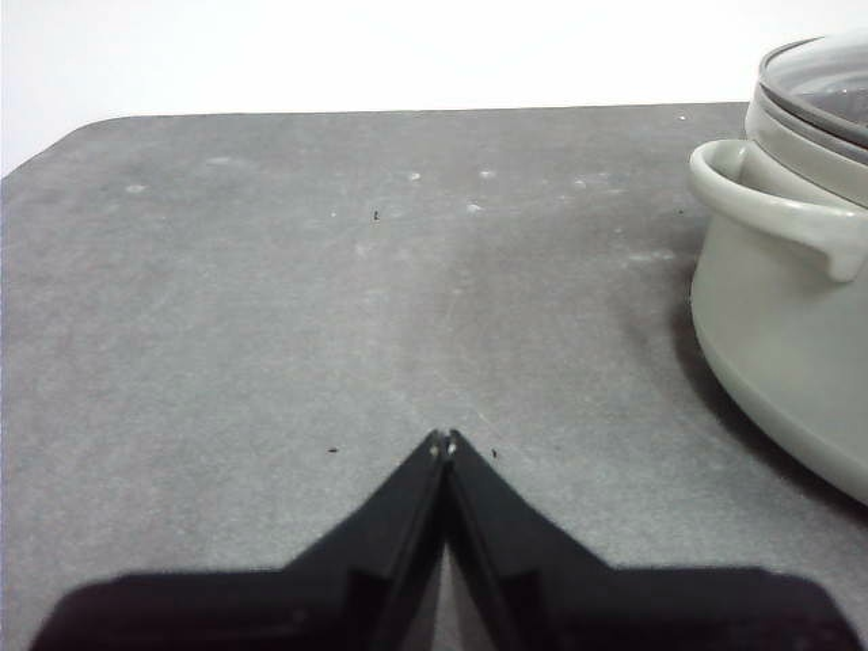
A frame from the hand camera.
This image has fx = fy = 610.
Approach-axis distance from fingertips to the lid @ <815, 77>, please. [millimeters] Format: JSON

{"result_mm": 202}

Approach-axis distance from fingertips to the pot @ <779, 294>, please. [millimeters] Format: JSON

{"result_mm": 115}

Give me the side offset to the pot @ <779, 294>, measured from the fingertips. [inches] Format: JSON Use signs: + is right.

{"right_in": 4.9}

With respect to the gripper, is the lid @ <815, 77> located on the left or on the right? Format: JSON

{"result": "right"}

